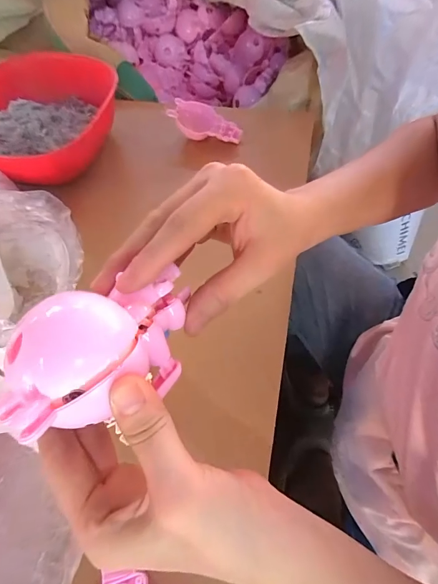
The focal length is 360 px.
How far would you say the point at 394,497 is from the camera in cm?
32.2

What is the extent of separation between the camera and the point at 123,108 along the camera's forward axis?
0.576m

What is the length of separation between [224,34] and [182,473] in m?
0.810

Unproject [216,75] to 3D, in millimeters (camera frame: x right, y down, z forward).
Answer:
(-5, -420, 714)

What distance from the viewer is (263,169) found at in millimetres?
528

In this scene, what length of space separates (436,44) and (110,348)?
0.630 m

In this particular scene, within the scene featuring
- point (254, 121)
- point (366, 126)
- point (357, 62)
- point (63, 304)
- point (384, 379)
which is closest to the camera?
point (63, 304)

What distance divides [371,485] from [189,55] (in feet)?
2.778

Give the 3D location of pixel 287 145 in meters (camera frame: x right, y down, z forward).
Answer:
(0.101, -0.214, 0.530)

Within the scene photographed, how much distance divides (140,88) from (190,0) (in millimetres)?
341

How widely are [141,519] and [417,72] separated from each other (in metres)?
0.697

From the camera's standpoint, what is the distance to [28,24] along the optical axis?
0.652 metres

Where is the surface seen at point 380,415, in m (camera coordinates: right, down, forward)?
(0.159, 0.122, 0.346)

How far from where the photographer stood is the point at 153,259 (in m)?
0.176

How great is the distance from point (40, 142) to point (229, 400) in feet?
1.310

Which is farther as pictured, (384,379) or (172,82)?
(172,82)

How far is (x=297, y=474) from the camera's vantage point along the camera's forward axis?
0.605 metres

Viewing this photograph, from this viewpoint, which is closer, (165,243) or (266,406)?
(165,243)

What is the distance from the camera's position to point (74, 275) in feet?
1.363

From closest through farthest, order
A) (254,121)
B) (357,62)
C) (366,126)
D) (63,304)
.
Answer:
(63,304) < (254,121) < (357,62) < (366,126)

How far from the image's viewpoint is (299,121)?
539 mm

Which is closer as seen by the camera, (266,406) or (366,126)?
(266,406)

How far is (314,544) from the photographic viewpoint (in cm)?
16.6
